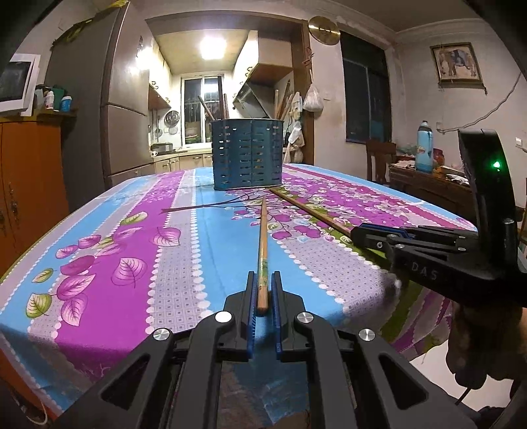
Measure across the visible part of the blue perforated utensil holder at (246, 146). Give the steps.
Physical size ≈ 13.9 cm
Opposite edges: (212, 155), (282, 152)
Size in pixels = √((282 − 212)² + (155 − 152)²) = 70 px
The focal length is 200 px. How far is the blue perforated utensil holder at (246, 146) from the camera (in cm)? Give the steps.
Depth = focal length × physical size / size in pixels = 200 × 13.9 / 70 = 39.7 cm
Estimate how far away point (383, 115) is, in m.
1.808
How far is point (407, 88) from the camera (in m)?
1.559
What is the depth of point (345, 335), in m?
0.064
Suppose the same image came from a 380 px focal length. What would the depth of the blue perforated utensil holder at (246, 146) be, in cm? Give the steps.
Depth = focal length × physical size / size in pixels = 380 × 13.9 / 70 = 75.5 cm
